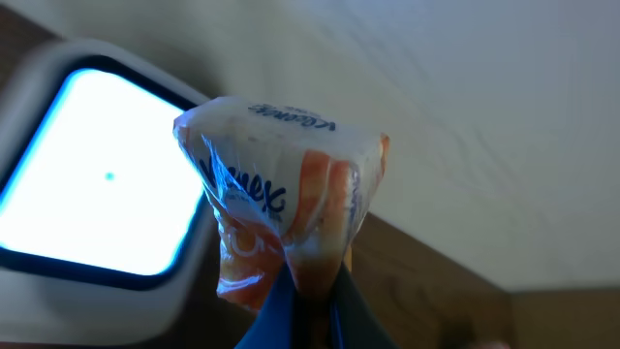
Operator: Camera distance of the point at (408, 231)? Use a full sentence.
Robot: Seen from the camera, the point at (408, 231) lies at a depth of 400 millimeters.
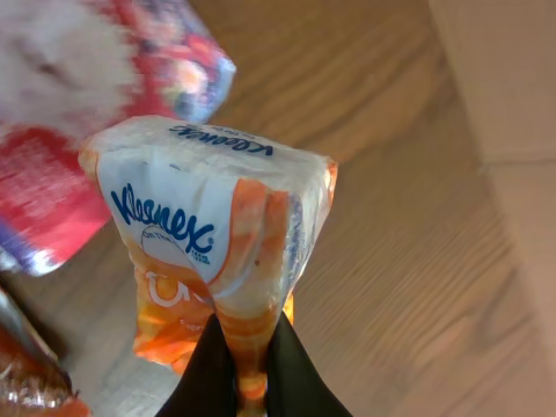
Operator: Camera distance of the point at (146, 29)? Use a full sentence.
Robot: Seen from the camera, the point at (146, 29) lies at a depth of 146 millimeters.
